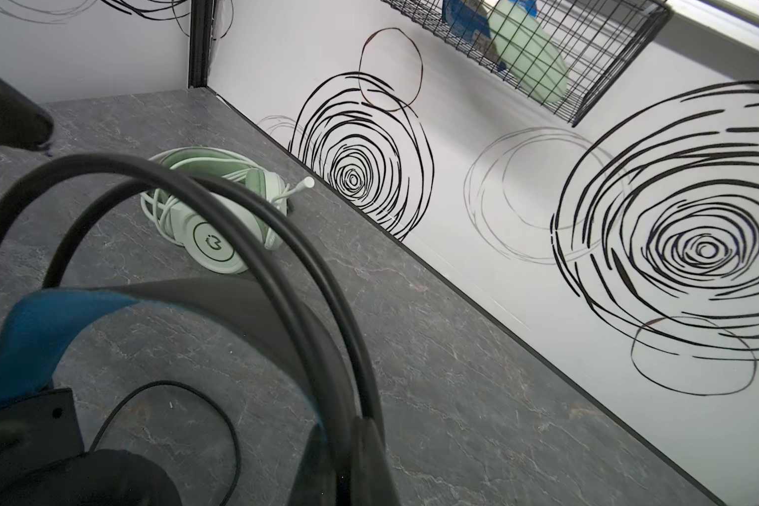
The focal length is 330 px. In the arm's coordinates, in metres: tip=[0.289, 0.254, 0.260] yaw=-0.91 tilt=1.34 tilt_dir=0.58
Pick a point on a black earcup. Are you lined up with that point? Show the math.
Black earcup: at (104, 480)
Spot straight below the gripper: (336, 436)
Error right in the picture ≈ -0.075 m
Error up in the picture ≈ 0.013 m (measured parallel to the ground, though from here the point appears below the landing spot)
Picture right, in the arm's axes = (cos(yaw), sin(yaw)) = (cos(-0.91), sin(-0.91)) = (0.614, -0.790)
Picture up, in the arm's axes = (-sin(yaw), cos(yaw)) = (0.790, 0.614)
Move = error right × picture right + error up × picture up = -0.075 × (0.614, -0.790) + 0.013 × (0.790, 0.614) = (-0.036, 0.067) m
New position = tip + move = (0.289, 0.254) + (-0.036, 0.067) = (0.253, 0.321) m
Distance to move = √((-0.036)² + 0.067²) = 0.076 m
Lined up (within 0.02 m)? 0.076 ≥ 0.02, so no
